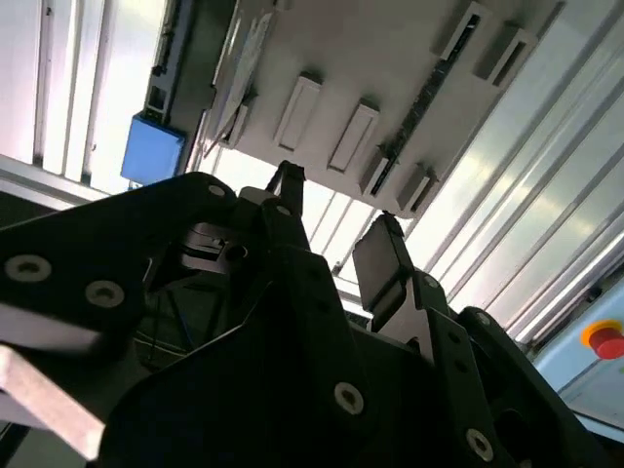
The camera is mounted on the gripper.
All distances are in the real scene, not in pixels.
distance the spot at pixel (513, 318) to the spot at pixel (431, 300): 0.349m
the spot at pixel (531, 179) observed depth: 0.323m
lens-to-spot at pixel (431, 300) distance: 0.112m
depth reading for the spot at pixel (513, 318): 0.403m
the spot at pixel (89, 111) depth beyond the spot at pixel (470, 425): 0.232m
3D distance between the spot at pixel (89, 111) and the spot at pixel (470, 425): 0.334m
